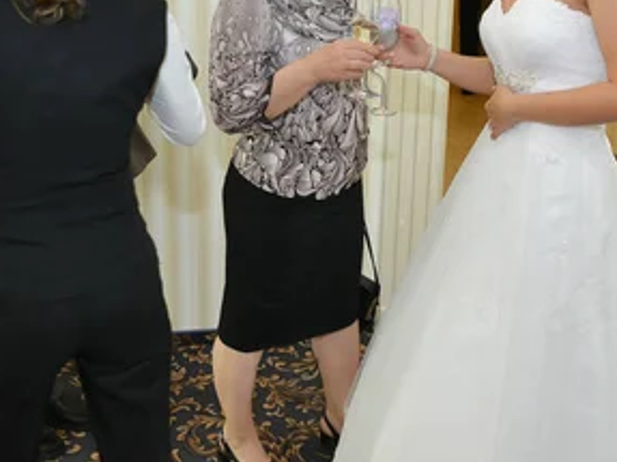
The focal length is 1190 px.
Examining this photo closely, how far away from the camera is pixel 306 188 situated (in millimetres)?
2795

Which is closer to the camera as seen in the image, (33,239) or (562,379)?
(33,239)

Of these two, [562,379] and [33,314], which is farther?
[562,379]

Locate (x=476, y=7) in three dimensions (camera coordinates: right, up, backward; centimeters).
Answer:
(130, 173, -923)

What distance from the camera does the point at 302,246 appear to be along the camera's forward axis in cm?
286

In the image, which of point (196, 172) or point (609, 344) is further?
point (196, 172)

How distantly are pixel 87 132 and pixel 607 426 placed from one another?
4.24 ft

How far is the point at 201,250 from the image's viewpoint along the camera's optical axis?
402 cm

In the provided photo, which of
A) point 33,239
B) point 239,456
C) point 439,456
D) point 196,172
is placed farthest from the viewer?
point 196,172

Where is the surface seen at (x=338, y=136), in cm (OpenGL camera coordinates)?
(7, 22, -280)

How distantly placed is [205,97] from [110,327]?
1911mm

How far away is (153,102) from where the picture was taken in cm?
212

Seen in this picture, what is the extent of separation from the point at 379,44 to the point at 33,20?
97 cm

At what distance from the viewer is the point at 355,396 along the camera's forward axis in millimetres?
2796

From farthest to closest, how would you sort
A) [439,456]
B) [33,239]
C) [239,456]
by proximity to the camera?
[239,456] > [439,456] > [33,239]

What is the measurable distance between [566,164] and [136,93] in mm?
1037

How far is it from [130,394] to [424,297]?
80 centimetres

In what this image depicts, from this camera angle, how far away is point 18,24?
72.8 inches

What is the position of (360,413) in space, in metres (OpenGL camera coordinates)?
(0.12, -0.42, -2.74)

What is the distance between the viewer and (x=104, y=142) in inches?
77.3

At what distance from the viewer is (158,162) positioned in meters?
3.88

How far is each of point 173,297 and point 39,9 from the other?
7.53ft

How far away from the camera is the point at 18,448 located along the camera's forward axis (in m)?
2.14
